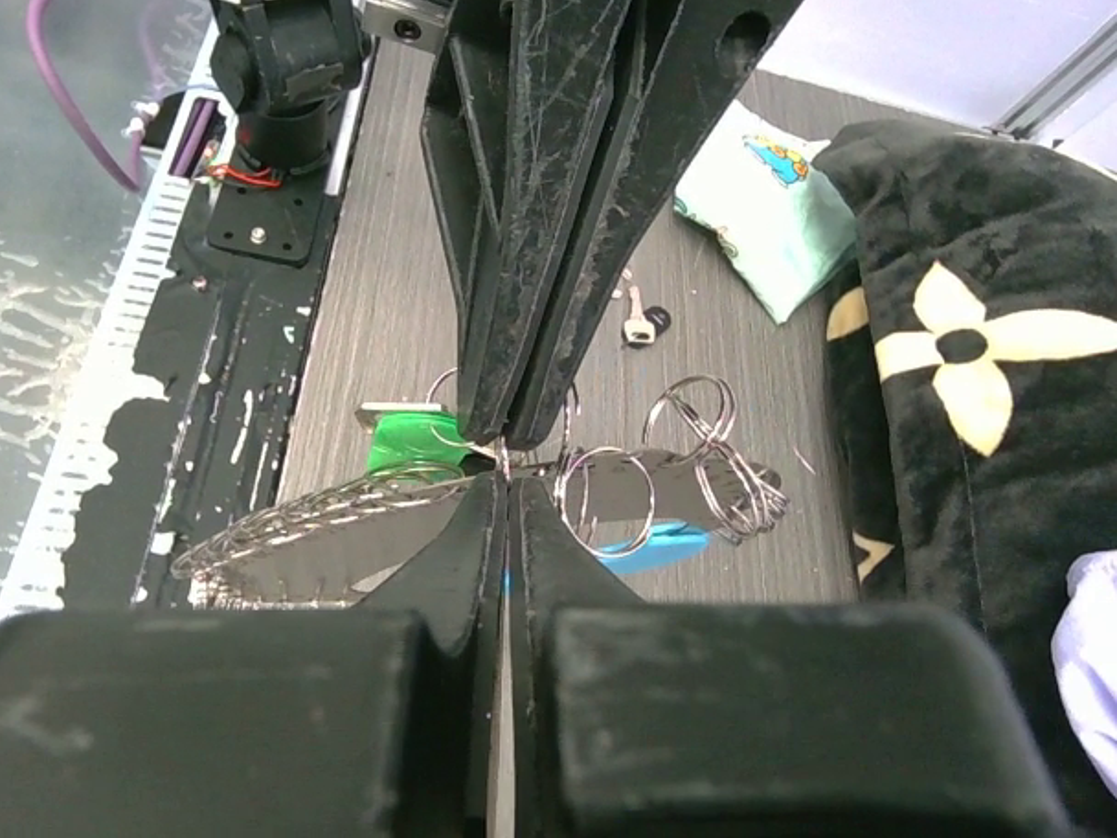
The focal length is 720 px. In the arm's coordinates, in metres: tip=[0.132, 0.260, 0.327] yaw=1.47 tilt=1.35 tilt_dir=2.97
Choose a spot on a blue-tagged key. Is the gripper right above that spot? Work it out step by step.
Blue-tagged key: at (653, 548)
Going straight down, the gripper lands at: (508, 491)
Offset right in the picture ≈ 0.038 m
Offset up in the picture ≈ -0.006 m
Picture right, in the arm's axes = (cos(yaw), sin(yaw)) = (cos(1.47), sin(1.47)) = (0.101, 0.995)
Picture up, in the arm's axes = (-sin(yaw), cos(yaw)) = (-0.995, 0.101)
Move = offset right · picture right + offset up · picture up = 0.038 · (0.101, 0.995) + (-0.006) · (-0.995, 0.101) = (0.010, 0.037) m
New position = tip + move = (0.132, 0.260) + (0.010, 0.037) = (0.142, 0.297) m
Distance to move = √(0.010² + 0.037²) = 0.038 m
Lined up (within 0.02 m)? 0.038 ≥ 0.02, so no
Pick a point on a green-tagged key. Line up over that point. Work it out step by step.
Green-tagged key: at (412, 445)
Going straight down, the gripper lands at: (508, 491)
Offset right in the picture ≈ -0.019 m
Offset up in the picture ≈ 0.014 m
Picture right, in the arm's axes = (cos(yaw), sin(yaw)) = (cos(1.47), sin(1.47)) = (0.101, 0.995)
Picture up, in the arm's axes = (-sin(yaw), cos(yaw)) = (-0.995, 0.101)
Move = offset right · picture right + offset up · picture up = -0.019 · (0.101, 0.995) + 0.014 · (-0.995, 0.101) = (-0.016, -0.017) m
New position = tip + move = (0.132, 0.260) + (-0.016, -0.017) = (0.116, 0.243) m
Distance to move = √((-0.016)² + (-0.017)²) = 0.023 m
Lined up before moving (within 0.02 m)? 0.023 ≥ 0.02, so no
